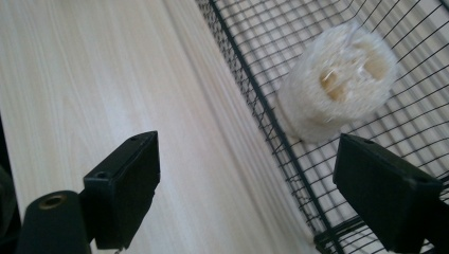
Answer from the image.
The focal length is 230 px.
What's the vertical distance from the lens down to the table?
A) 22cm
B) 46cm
A
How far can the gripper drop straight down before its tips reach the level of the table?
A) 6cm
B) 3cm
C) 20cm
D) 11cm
D
